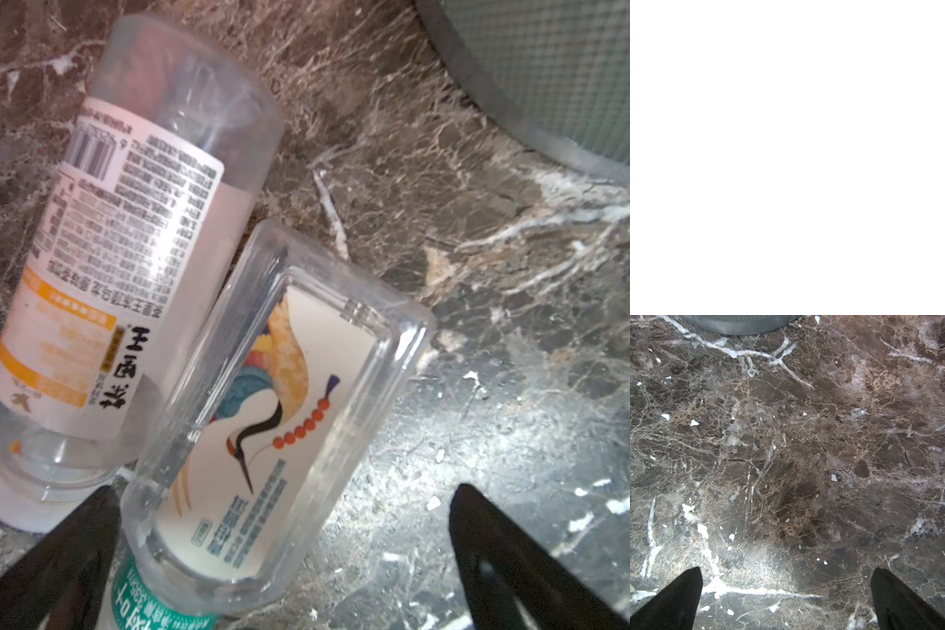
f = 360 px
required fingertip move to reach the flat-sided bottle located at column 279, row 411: right by 0.1 cm, then up by 2.1 cm, then forward by 1.0 cm
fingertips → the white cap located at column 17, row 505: 8.5 cm
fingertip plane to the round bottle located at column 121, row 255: 3.1 cm
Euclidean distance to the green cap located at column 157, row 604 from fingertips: 5.7 cm
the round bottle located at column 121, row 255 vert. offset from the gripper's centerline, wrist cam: up by 5.4 cm
